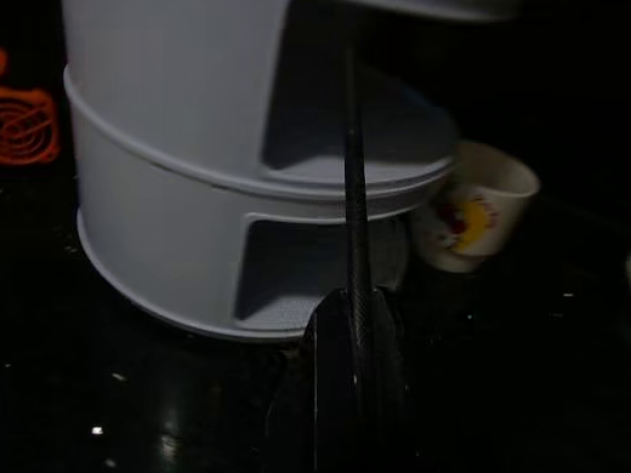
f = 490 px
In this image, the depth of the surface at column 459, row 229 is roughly 36.4 centimeters.
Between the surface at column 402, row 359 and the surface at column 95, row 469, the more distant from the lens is the surface at column 95, row 469.
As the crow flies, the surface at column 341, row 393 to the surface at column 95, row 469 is 19.8 centimeters.
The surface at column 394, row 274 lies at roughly 35.0 centimeters from the camera.
